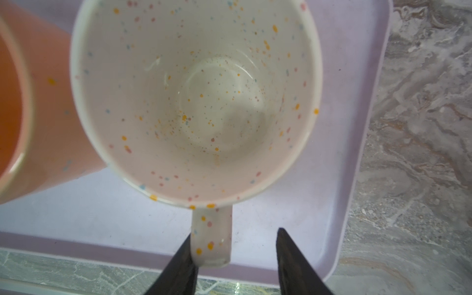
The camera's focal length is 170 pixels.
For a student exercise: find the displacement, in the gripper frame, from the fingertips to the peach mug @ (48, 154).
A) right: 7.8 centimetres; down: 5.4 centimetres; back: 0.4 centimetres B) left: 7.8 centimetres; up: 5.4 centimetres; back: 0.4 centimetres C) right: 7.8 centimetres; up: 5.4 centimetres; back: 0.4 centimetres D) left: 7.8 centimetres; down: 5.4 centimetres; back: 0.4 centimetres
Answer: B) left: 7.8 centimetres; up: 5.4 centimetres; back: 0.4 centimetres
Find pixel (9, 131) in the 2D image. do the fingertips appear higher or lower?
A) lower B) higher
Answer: A) lower
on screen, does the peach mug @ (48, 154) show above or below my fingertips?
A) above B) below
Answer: A) above
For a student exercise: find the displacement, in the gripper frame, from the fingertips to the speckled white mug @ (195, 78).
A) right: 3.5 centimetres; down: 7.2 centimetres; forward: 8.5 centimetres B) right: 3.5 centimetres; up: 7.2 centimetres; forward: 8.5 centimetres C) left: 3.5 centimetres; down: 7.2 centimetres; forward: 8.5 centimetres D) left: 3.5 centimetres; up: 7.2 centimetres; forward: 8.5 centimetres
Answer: D) left: 3.5 centimetres; up: 7.2 centimetres; forward: 8.5 centimetres
